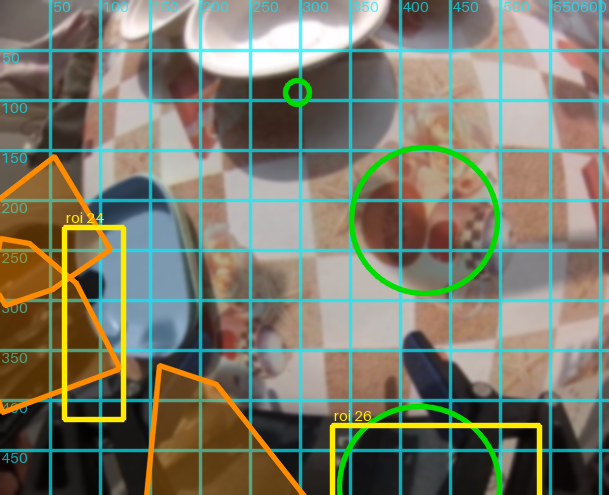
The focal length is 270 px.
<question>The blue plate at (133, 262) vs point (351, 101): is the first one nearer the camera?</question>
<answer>no</answer>
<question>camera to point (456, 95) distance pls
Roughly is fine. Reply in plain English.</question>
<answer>It's about 0.14 m away.</answer>
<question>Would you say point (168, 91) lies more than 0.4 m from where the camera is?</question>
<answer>no</answer>
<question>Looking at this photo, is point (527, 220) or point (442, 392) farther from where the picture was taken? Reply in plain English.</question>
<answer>The farther one is point (527, 220).</answer>
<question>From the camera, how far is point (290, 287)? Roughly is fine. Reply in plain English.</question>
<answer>0.18 m from the camera.</answer>
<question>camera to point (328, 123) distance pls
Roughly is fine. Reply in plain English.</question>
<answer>The depth is 0.16 m.</answer>
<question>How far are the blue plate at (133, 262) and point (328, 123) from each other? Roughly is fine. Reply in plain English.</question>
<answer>Around 0.20 m, point to point.</answer>
